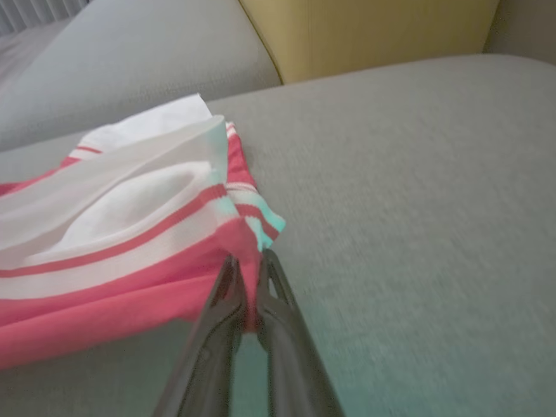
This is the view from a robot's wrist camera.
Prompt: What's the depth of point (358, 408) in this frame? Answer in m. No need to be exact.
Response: Around 0.13 metres.

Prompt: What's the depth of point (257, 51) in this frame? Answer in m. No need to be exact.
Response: Around 0.59 metres.

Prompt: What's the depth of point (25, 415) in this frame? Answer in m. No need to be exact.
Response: Around 0.13 metres.

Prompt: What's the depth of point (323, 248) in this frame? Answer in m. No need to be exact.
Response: Around 0.19 metres.

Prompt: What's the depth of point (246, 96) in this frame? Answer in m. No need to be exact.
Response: Around 0.37 metres.

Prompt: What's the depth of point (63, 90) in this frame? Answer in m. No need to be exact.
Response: Around 0.53 metres.

